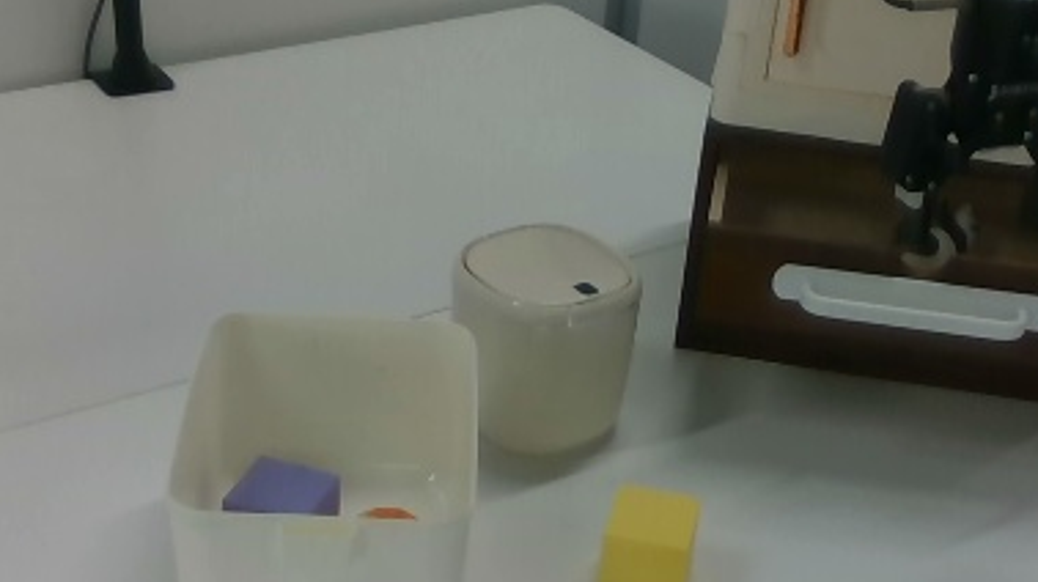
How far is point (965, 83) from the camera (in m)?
1.012
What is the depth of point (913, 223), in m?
1.056
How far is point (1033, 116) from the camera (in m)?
1.031
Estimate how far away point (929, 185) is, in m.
1.036
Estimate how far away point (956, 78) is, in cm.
101.7
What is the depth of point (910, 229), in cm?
105.7
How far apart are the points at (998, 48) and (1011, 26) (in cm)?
1.5
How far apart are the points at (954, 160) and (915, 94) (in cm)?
5.0
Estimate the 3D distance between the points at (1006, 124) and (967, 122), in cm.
2.9
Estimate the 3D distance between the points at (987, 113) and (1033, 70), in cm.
4.3
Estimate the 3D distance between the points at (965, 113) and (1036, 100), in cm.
5.1
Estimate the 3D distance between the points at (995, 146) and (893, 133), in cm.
6.8
